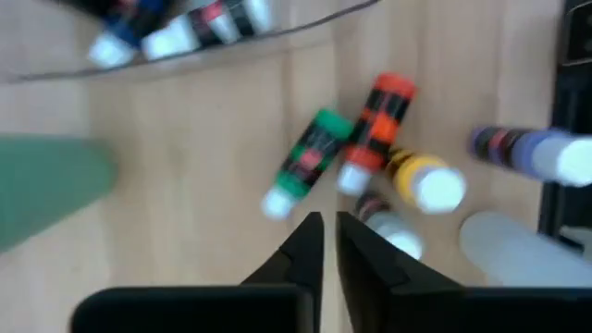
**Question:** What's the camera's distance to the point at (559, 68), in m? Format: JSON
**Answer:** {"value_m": 0.243}

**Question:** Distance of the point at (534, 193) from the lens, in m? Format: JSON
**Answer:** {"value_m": 0.264}

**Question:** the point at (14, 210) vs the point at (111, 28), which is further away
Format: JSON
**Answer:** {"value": "point at (111, 28)"}

